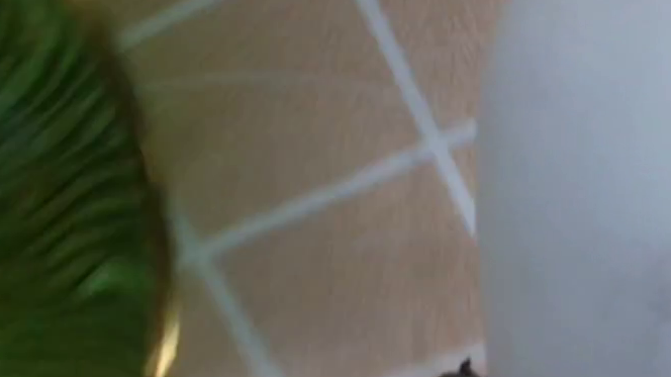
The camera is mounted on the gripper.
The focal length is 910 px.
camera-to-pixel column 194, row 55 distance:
17.7 centimetres
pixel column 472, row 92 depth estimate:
17.4 centimetres
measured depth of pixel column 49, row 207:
17.8 centimetres
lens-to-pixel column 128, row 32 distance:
17.6 centimetres
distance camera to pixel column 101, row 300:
18.0 centimetres
